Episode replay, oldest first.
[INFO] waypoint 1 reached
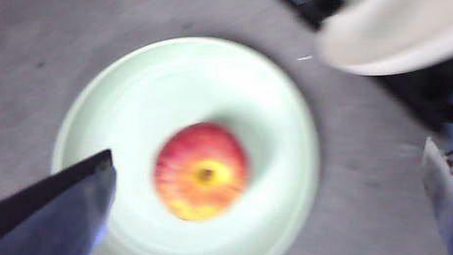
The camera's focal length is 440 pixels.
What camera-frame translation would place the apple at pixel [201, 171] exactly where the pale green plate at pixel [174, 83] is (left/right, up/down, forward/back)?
Left: 1.3 inches, then up: 2.4 inches, then forward: 2.6 inches.
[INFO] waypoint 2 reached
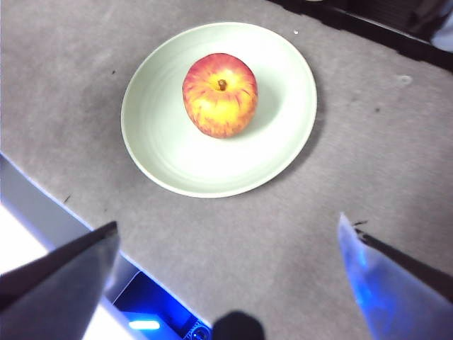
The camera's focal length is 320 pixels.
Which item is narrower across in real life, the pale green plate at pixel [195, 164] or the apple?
The apple.
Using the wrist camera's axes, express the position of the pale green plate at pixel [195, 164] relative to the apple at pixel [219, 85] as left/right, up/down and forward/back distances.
Left: 1.0 inches, then down: 2.7 inches, then forward: 1.7 inches.
